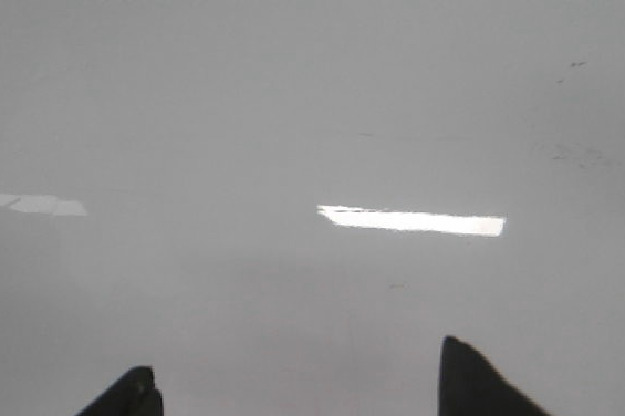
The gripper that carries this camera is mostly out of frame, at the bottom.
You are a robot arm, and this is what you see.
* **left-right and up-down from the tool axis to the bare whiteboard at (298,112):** left: 0.2 centimeters; up: 3.1 centimeters
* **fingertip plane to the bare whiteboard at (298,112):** 27.7 centimeters
